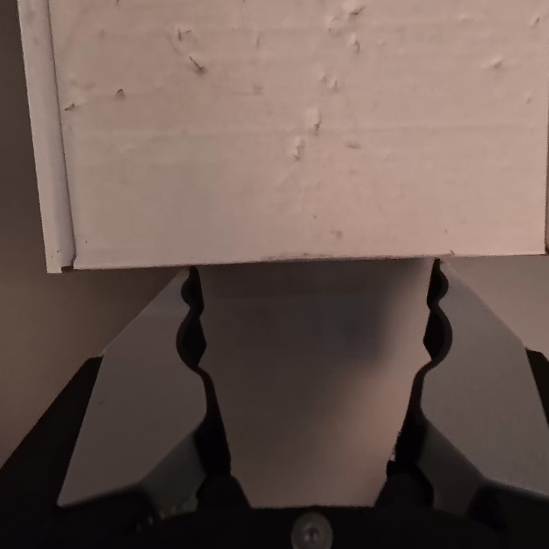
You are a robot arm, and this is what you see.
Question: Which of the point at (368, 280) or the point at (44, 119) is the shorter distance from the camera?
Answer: The point at (44, 119).

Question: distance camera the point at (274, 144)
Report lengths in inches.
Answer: About 4.1 in.

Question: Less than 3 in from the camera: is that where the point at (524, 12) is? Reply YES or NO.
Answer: NO.

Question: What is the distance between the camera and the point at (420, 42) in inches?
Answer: About 3.9 in.

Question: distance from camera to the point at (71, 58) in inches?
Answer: About 4.3 in.

